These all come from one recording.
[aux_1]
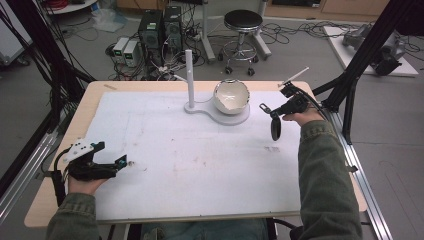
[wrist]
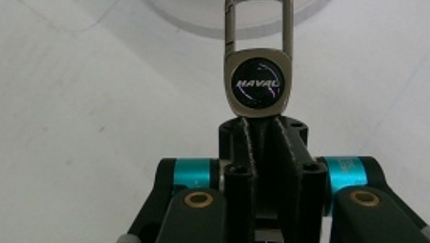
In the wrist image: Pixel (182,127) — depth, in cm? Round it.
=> roughly 23 cm
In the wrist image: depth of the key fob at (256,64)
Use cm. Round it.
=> roughly 11 cm
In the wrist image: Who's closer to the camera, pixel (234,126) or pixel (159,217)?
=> pixel (159,217)
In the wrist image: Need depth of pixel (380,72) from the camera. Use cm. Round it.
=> roughly 21 cm
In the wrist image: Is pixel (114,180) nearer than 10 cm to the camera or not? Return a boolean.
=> false
